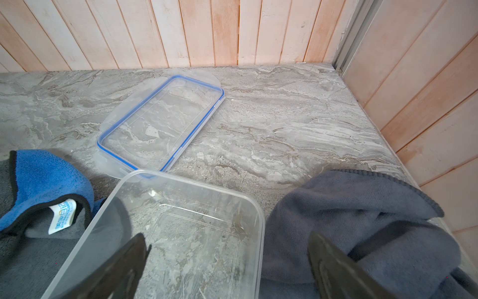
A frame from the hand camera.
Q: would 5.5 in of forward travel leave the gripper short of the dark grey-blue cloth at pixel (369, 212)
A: no
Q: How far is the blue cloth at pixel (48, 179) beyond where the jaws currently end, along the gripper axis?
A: The blue cloth at pixel (48, 179): 14.3 cm.
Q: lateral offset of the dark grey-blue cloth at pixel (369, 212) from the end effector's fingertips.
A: About 13.6 cm right, I think.
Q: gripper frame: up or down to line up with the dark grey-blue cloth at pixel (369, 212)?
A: Go down.
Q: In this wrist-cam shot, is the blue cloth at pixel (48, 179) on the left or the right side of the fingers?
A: Left, I think.
